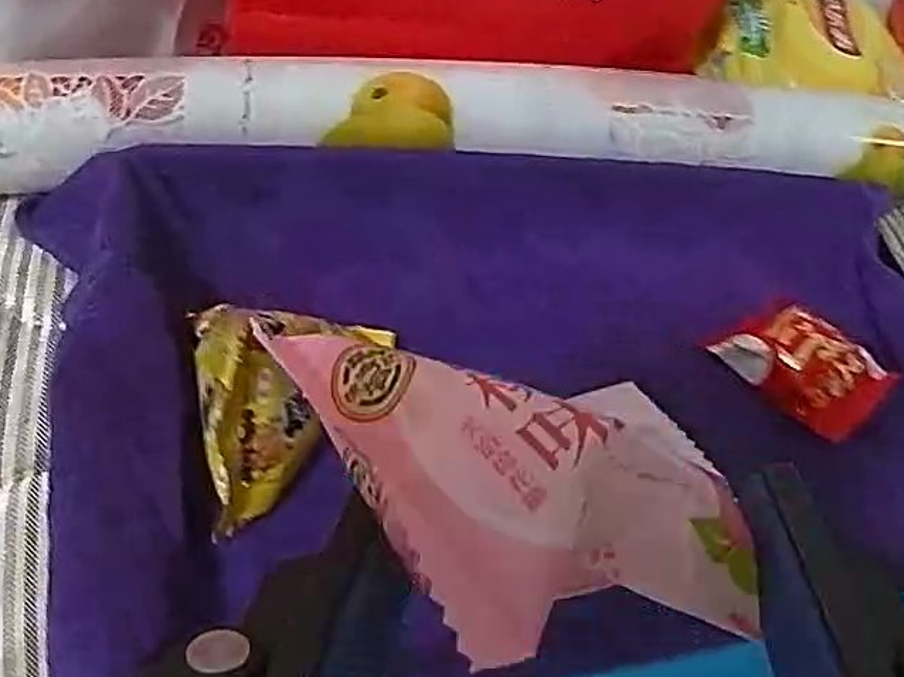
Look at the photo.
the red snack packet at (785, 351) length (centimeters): 6.1
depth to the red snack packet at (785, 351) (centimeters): 33.5
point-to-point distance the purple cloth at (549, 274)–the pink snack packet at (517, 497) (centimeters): 25.8
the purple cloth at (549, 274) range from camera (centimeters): 35.4
